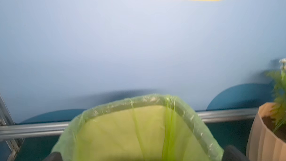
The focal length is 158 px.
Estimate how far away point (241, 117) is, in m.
0.637
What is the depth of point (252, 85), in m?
0.616
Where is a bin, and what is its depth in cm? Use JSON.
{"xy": [137, 100], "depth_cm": 34.3}
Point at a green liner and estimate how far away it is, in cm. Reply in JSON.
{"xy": [112, 135], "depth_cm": 35.6}
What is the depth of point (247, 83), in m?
0.609
